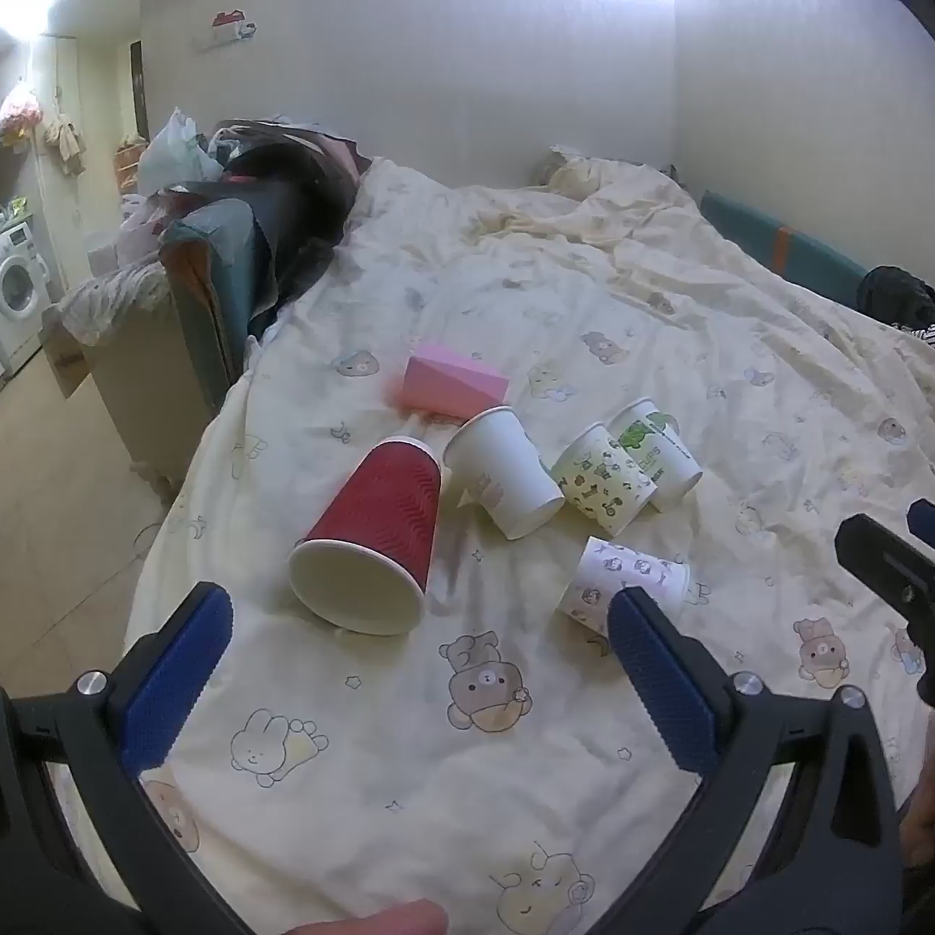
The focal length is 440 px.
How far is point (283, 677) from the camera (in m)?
0.230
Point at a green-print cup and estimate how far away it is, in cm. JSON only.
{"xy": [657, 454], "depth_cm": 32.8}
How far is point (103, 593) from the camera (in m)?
0.836
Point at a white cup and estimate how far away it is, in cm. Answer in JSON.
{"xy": [503, 472], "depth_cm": 31.0}
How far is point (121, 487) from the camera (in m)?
1.076
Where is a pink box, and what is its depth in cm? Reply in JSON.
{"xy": [452, 382], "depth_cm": 41.1}
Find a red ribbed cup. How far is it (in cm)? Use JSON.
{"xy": [370, 536], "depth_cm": 24.0}
